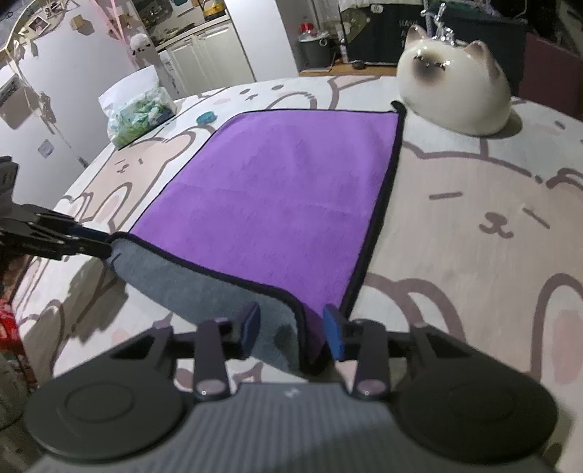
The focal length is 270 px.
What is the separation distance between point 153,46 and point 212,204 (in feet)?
3.985

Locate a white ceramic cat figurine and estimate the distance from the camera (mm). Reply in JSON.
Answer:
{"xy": [454, 96], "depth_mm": 240}

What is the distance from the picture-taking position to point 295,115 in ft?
1.223

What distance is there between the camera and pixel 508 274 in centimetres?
16.6

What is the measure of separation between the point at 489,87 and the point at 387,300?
0.896 feet

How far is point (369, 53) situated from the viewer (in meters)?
1.559

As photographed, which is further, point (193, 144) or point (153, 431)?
point (193, 144)

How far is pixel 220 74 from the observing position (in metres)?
2.150

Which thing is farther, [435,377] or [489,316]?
[489,316]

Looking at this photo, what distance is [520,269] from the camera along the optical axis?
0.164 metres

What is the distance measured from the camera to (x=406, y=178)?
0.824ft

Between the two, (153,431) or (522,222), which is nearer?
(153,431)

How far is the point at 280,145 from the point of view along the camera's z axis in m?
0.331

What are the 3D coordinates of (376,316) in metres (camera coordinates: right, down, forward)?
(0.060, 0.050, 0.184)

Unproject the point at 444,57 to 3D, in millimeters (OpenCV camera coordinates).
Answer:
(181, -225, 223)

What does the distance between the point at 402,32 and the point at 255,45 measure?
116.1cm

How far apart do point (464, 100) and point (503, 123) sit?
6.8 cm

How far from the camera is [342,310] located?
0.190m
